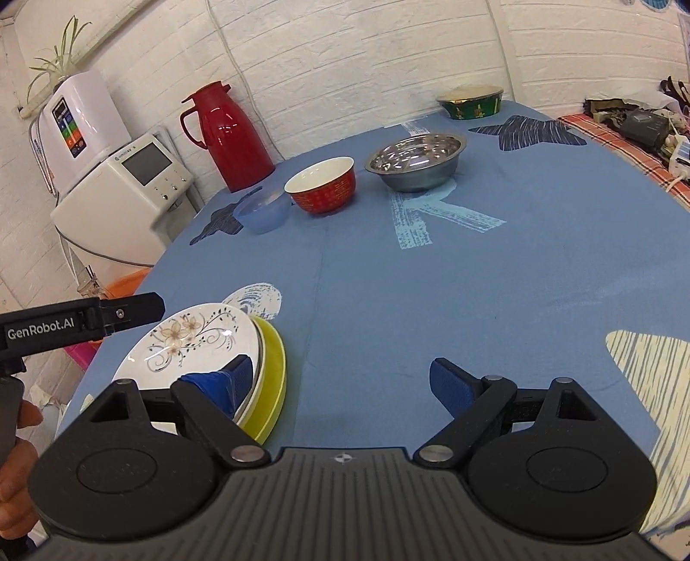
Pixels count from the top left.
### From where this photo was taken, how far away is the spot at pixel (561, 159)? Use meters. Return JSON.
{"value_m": 0.359}

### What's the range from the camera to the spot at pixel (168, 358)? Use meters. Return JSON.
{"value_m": 0.293}

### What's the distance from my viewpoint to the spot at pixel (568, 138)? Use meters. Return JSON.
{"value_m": 0.398}

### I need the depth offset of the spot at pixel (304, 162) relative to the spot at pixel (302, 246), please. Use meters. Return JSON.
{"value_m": 0.340}

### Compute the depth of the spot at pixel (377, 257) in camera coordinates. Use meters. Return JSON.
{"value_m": 0.335}

